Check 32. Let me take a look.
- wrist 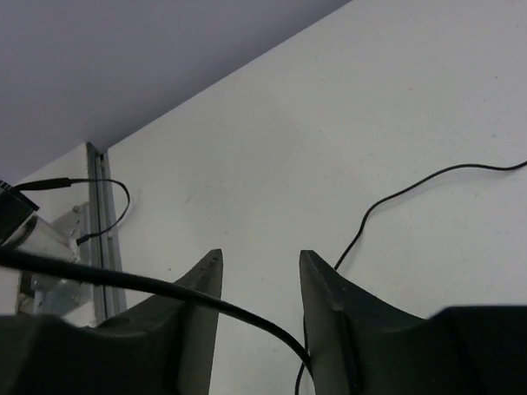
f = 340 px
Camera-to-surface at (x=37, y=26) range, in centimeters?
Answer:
55.4 centimeters
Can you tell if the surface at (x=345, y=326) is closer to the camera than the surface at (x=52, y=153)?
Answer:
yes
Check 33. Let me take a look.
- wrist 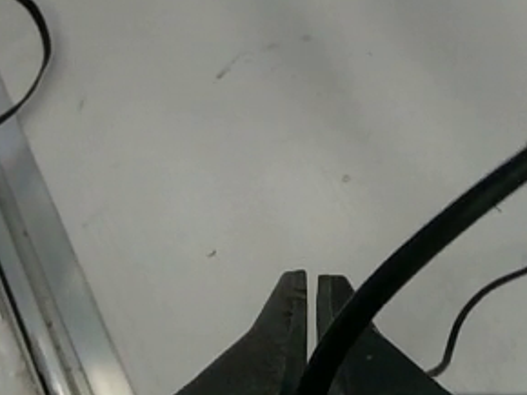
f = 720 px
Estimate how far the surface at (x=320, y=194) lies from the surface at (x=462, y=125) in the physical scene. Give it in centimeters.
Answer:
9.0 centimeters
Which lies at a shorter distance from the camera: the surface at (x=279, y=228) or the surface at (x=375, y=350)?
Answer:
the surface at (x=375, y=350)
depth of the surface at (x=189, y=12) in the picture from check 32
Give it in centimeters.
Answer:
62.3 centimeters
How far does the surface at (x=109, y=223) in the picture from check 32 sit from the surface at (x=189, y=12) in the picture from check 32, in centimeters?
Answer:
40.3 centimeters
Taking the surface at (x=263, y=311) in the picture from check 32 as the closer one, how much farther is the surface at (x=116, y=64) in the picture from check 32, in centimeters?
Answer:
29.2 centimeters
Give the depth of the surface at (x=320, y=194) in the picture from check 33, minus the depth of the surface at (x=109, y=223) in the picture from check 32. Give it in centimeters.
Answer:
-13.1 centimeters
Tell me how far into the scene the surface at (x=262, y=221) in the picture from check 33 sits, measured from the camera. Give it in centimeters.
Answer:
38.2 centimeters
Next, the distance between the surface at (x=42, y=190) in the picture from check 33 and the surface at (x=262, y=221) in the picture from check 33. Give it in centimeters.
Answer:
12.1 centimeters
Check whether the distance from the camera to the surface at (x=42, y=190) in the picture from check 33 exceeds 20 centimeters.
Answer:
yes
